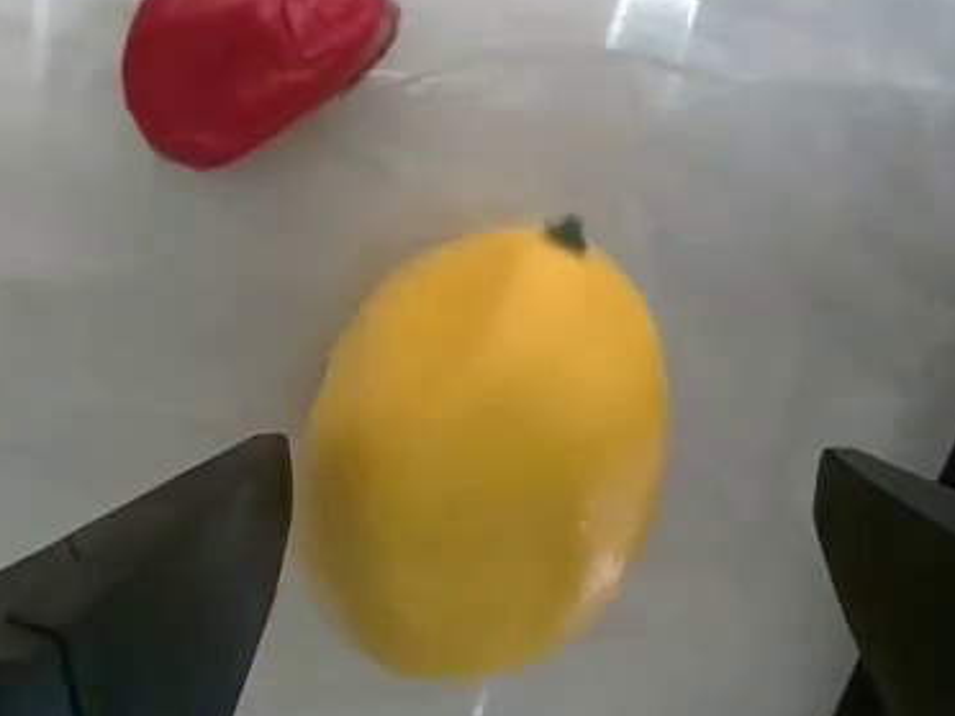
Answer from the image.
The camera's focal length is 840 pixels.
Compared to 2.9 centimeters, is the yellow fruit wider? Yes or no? yes
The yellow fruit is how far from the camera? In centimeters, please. I'd estimate 10.6 centimeters.
